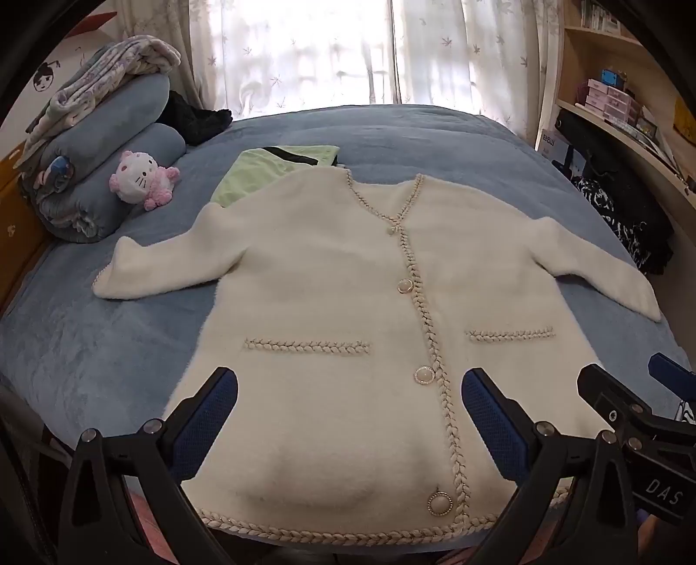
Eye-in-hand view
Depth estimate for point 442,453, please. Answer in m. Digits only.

0.199

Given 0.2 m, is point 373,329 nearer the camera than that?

No.

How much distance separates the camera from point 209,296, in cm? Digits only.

38.6

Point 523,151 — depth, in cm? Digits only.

75.1

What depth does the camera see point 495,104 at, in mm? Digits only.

994

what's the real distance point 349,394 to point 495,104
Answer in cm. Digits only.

156.1

